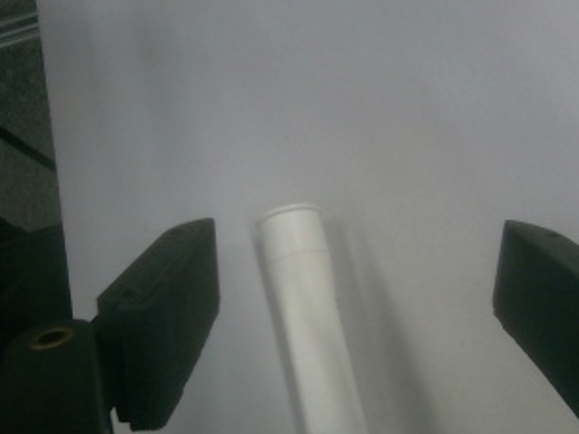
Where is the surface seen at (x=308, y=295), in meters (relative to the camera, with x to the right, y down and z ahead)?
(0.007, 0.027, 0.145)

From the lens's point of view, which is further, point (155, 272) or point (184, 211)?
point (184, 211)

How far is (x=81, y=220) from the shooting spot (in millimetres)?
190

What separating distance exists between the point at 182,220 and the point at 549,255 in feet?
0.476

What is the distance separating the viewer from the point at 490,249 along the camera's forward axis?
0.165 m

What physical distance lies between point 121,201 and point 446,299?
0.479ft

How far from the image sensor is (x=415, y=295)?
16.2 centimetres

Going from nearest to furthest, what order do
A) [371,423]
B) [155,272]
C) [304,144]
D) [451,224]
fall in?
[155,272], [371,423], [451,224], [304,144]

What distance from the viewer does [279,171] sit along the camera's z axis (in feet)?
0.617

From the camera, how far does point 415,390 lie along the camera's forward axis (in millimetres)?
150

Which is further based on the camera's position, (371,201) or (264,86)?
(264,86)

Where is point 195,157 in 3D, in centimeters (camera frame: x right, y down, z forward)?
(-4.3, -2.7, 19.5)

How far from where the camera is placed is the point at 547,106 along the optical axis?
0.184m

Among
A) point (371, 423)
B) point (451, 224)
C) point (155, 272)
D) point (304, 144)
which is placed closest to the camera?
point (155, 272)

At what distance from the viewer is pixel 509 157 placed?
0.178 metres

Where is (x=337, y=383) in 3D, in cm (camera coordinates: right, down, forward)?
(1.6, 5.5, 13.5)

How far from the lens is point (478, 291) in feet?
0.524

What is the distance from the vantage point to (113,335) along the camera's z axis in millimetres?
67

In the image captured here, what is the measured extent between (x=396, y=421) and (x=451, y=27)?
0.186m

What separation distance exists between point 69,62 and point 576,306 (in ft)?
0.803

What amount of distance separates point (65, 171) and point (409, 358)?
0.569 ft

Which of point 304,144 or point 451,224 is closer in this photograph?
point 451,224
